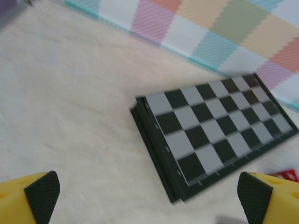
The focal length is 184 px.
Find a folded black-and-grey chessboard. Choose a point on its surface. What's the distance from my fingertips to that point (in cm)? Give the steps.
Where the fingertips would meet: pixel (148, 181), depth ~ 9.3 cm
Folded black-and-grey chessboard: pixel (210, 135), depth ~ 32.9 cm
Forward = object depth - fingertip depth = 32.9 - 9.3 = 23.6 cm
Right of the fingertips ~ 11.4 cm
Down from the fingertips ~ 0.6 cm
Straight-line distance = sqrt(forward**2 + right**2 + down**2) = sqrt(23.6**2 + 11.4**2 + 0.6**2) = 26.2 cm
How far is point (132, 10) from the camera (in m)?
0.43
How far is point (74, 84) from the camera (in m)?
0.33
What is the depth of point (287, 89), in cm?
51.5
